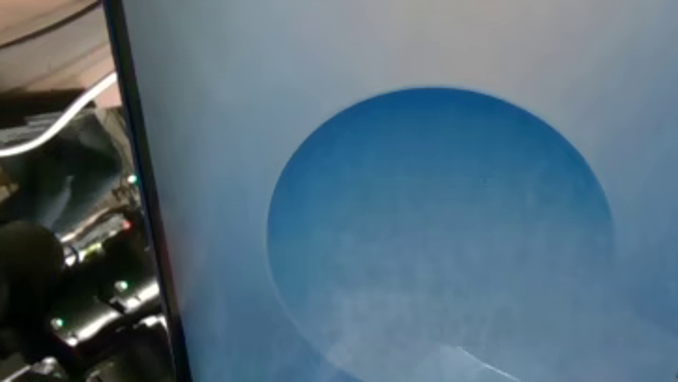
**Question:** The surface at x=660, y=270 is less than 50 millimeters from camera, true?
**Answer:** no

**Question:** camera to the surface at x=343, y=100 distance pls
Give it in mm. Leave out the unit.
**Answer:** 72

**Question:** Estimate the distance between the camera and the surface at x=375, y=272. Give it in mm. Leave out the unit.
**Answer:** 80

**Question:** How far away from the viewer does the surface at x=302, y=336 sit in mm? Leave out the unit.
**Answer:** 86

